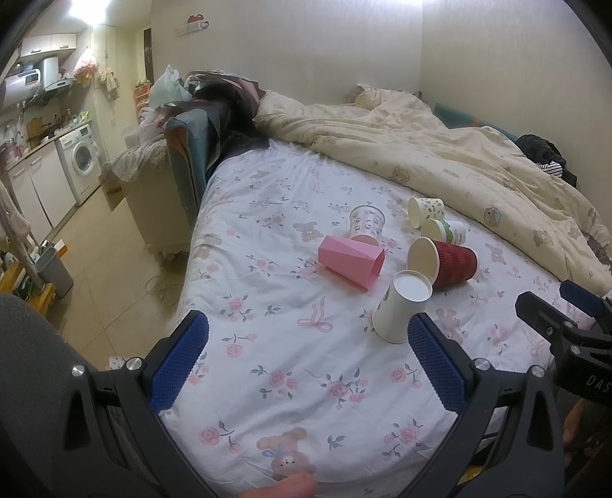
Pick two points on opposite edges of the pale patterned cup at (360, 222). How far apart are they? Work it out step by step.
Real span ≈ 6.2 cm
Edges: (349, 219), (382, 228)
Apparent span = sqrt((382 - 349)^2 + (228 - 219)^2) = 34 px
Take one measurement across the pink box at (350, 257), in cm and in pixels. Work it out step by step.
Real span ≈ 5.8 cm
Edges: (344, 276), (356, 241)
Apparent span = sqrt((356 - 344)^2 + (276 - 241)^2) = 37 px
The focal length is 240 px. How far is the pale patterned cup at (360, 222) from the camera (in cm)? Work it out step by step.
Depth = focal length * real span / apparent span = 240 * 6.2 / 34 = 43.8 cm
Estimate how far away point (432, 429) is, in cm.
17.2
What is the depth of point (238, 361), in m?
0.24
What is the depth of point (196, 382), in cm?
20.6
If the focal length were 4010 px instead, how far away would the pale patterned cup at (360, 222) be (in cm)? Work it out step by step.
Depth = focal length * real span / apparent span = 4010 * 6.2 / 34 = 731.2 cm
